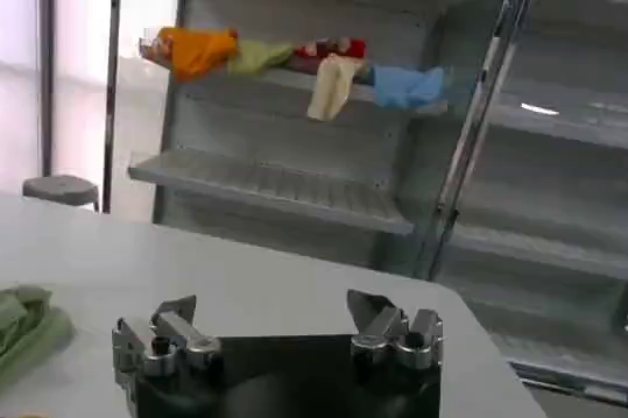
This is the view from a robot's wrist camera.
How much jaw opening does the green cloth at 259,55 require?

Approximately 7.8 cm.

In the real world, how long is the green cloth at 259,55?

Approximately 14.4 cm.

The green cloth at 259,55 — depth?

Approximately 103.1 cm.

